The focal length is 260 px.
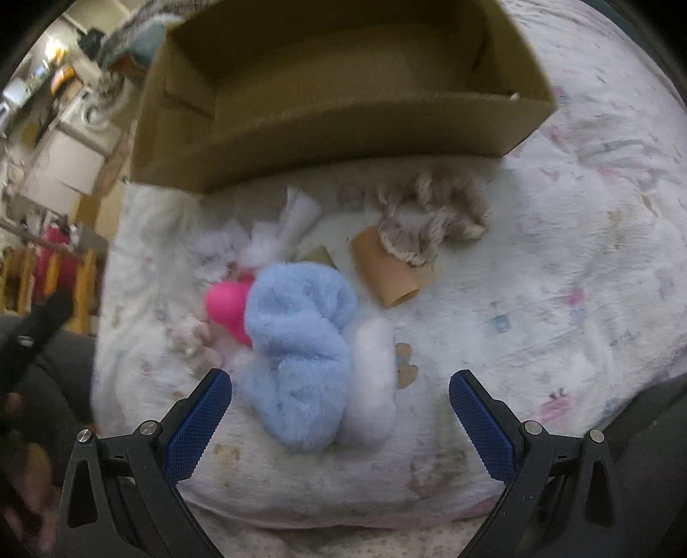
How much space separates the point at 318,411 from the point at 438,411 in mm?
62

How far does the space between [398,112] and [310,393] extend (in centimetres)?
13.7

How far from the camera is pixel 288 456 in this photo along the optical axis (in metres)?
0.130

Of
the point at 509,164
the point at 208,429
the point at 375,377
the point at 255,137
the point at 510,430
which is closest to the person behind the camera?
the point at 510,430

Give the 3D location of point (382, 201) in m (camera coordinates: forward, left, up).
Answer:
(0.164, -0.027, 0.063)

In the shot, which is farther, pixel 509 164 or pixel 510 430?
pixel 509 164

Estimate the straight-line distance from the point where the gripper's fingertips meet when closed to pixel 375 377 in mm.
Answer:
28

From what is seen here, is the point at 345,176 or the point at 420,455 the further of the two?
the point at 345,176

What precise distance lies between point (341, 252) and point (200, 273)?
114mm

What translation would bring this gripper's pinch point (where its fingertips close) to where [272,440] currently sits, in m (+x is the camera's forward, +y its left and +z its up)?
(0.009, 0.042, -0.049)

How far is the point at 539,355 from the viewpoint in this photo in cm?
11.0

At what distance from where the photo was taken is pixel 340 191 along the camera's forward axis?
18.2cm

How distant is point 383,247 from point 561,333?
12.0 cm

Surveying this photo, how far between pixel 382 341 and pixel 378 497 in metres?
0.085

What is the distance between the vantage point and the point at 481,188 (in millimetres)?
137

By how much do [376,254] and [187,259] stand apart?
163mm

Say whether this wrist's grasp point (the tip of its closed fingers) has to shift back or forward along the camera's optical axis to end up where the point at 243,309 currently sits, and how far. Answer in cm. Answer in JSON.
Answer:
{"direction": "forward", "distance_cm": 2.3}

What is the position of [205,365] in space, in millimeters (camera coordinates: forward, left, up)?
(165, 96, -48)

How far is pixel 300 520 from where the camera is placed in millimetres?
123

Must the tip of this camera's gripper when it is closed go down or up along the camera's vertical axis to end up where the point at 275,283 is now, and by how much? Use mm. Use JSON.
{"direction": "up", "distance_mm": 43}

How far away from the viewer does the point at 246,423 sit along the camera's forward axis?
5.82 inches

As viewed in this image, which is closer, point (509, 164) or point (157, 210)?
point (509, 164)

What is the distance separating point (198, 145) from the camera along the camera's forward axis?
120mm

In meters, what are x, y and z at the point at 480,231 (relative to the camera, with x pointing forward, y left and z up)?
(0.131, -0.079, 0.037)

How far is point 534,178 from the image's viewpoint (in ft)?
0.459

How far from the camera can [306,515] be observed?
120 mm

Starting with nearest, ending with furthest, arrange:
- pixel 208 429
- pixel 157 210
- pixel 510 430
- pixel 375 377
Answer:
pixel 510 430, pixel 208 429, pixel 375 377, pixel 157 210
